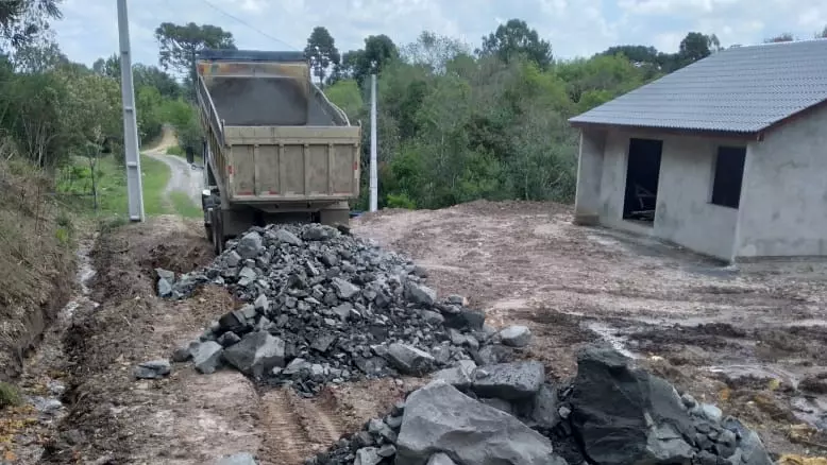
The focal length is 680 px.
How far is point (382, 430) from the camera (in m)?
5.082
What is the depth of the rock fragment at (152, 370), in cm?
686.7
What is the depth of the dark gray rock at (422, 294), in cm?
861.7
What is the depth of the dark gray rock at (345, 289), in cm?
839.5
